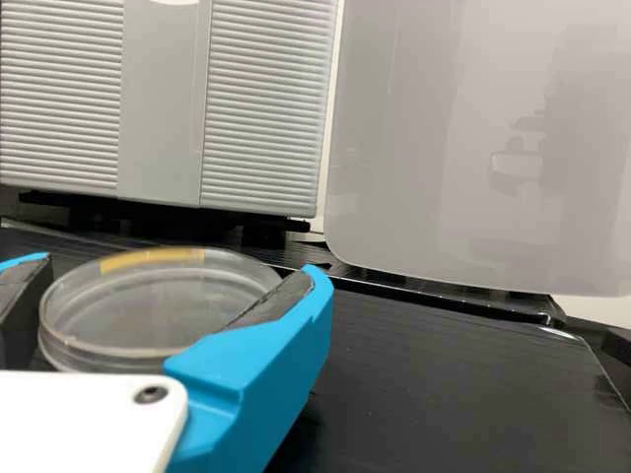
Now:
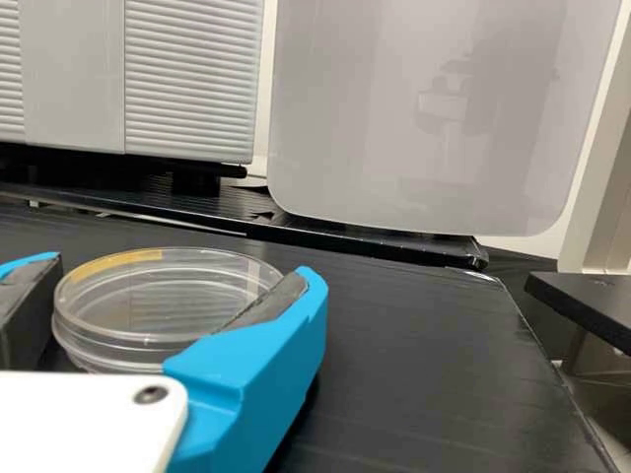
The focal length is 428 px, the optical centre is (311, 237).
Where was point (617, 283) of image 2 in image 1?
out of view
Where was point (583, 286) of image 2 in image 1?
out of view
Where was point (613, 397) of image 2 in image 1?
out of view
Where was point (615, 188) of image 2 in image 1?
out of view
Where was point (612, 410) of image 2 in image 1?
out of view
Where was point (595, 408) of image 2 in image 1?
out of view
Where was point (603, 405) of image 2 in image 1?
out of view
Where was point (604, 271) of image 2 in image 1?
out of view
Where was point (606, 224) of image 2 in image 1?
out of view
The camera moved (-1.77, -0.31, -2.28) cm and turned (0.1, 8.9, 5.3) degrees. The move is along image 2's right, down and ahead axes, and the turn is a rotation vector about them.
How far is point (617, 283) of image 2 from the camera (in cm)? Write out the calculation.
Match in image 1: out of view, so can't triangulate
Depth by eye ≈ 24.6 cm
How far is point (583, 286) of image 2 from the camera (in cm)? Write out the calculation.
Match in image 1: out of view, so can't triangulate
Depth by eye ≈ 23.4 cm
